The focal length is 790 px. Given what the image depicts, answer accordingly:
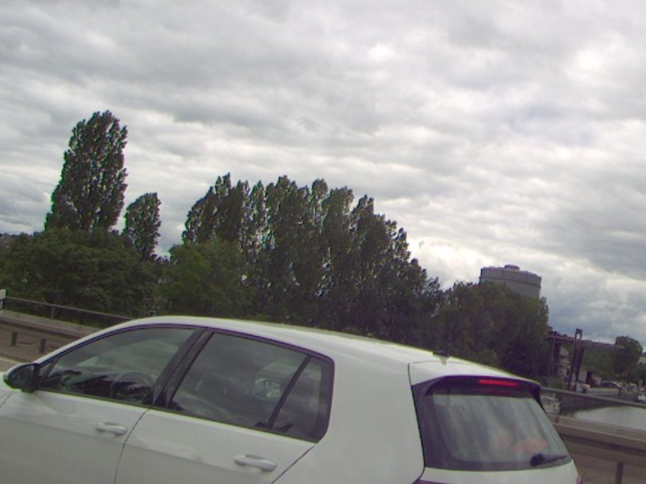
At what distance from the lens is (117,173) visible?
69.6 m

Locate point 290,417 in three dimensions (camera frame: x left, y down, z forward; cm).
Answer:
(15, 81, 382)

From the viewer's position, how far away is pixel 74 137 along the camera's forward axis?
227 ft

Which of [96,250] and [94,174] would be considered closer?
[96,250]

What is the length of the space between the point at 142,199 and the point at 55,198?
12400 millimetres

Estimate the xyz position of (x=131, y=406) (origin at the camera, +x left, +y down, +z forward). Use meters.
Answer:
(0.89, 0.76, 3.89)

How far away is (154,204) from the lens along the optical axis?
80.1 meters

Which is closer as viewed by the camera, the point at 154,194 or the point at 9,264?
the point at 9,264

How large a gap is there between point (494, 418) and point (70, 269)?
224ft

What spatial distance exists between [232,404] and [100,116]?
67690mm

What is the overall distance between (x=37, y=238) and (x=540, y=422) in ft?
199

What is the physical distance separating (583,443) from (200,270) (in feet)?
229

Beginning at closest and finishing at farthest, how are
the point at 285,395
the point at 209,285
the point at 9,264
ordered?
the point at 285,395 < the point at 9,264 < the point at 209,285

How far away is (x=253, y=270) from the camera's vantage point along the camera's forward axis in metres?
78.0

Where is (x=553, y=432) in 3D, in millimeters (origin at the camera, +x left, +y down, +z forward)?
(-981, 781, 3233)

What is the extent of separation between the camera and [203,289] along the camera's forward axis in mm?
73383

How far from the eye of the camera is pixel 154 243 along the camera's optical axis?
8115 centimetres

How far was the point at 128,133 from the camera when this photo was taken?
228 feet

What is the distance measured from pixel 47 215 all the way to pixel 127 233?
13.0m

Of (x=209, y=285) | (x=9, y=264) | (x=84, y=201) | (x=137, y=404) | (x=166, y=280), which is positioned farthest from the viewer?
(x=166, y=280)

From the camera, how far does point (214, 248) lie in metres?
76.6

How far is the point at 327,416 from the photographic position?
3691 mm

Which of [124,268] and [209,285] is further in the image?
[209,285]
